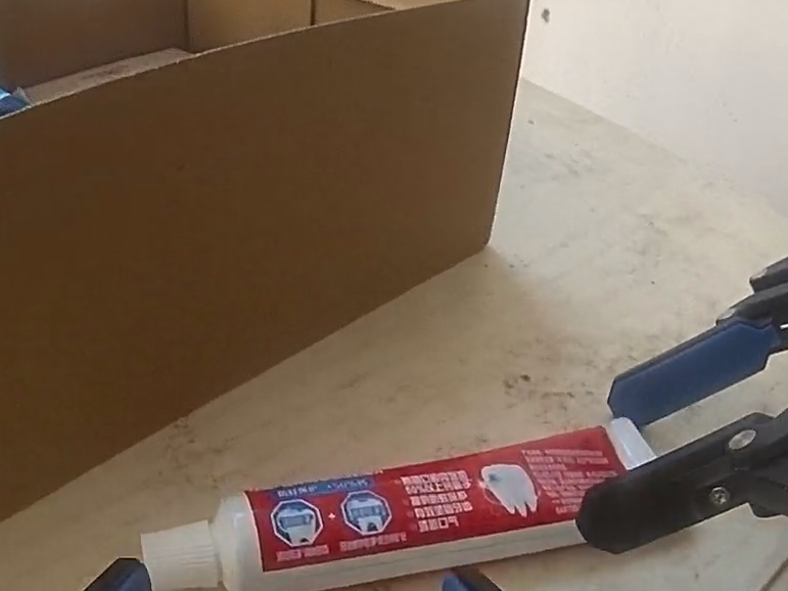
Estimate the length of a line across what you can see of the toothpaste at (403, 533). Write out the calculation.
Real size: about 2.5 cm
Endpoints: (391, 469), (411, 573)
Size in pixels = sqrt((411 - 391)^2 + (573 - 469)^2) = 106 px
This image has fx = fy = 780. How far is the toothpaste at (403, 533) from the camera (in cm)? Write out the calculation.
Distance = focal length * real size / size in pixels = 780 * 2.5 / 106 = 18.4 cm
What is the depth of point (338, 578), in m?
0.167
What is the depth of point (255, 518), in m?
0.167
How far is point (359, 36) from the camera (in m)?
0.181
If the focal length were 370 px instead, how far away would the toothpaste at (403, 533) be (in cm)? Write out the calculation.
Distance = focal length * real size / size in pixels = 370 * 2.5 / 106 = 8.7 cm
